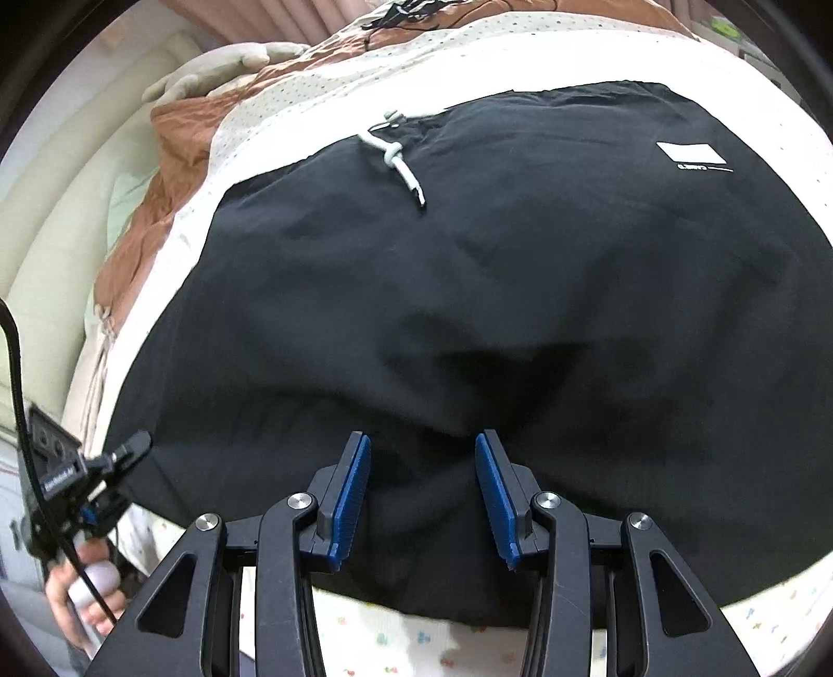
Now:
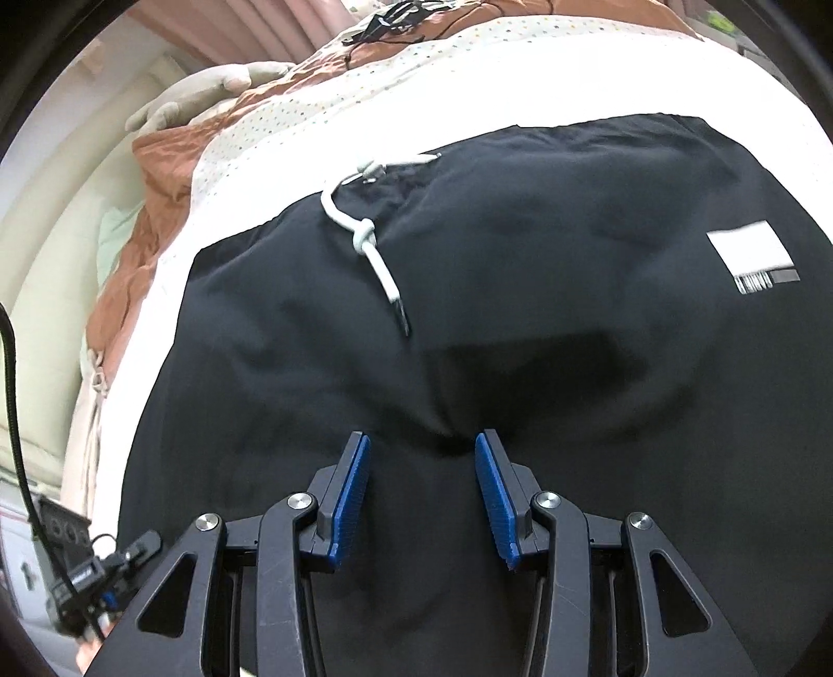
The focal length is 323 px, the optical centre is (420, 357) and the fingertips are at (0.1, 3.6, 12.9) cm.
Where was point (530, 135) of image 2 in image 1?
[523, 96]
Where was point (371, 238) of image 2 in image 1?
[399, 155]
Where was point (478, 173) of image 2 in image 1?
[484, 115]
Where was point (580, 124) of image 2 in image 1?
[561, 89]
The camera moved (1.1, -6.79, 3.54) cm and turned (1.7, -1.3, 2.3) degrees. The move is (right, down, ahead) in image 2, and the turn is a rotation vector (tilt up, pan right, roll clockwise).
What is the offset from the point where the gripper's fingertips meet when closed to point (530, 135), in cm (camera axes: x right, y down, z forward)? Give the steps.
Same point in image 1: (523, 96)
Lens distortion: too large to triangulate
Depth by eye ≈ 15.2 cm
Right of the camera ≈ 6.6 cm
Down from the camera ≈ -13.4 cm
Offset = (right, down, depth) - fingertips = (6.6, -13.4, 15.2) - (0.1, 3.6, 12.9) = (6.5, -17.0, 2.3) cm
Would the fingertips close on that exact spot? no
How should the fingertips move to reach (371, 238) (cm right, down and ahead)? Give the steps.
Same point in image 1: (399, 155)
Lens distortion: too large to triangulate
Depth by eye ≈ 15.0 cm
Right of the camera ≈ -2.4 cm
Down from the camera ≈ -5.9 cm
Offset = (right, down, depth) - fingertips = (-2.4, -5.9, 15.0) - (0.1, 3.6, 12.9) = (-2.5, -9.5, 2.1) cm
Would the fingertips close on that exact spot? no
